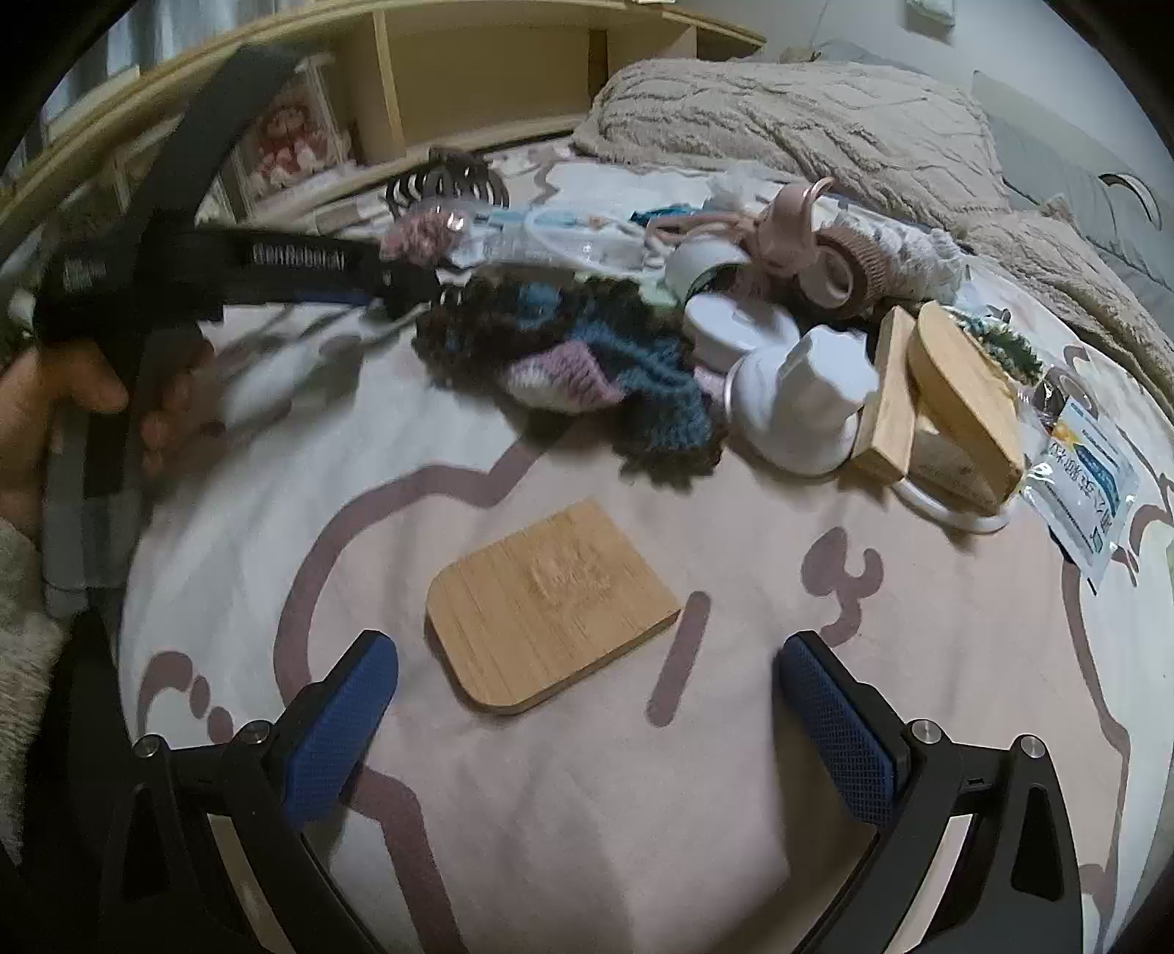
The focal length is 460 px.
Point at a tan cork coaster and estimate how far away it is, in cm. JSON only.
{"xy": [527, 614], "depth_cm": 10.4}
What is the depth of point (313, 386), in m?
0.17
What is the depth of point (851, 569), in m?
0.12
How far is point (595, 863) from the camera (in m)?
0.07
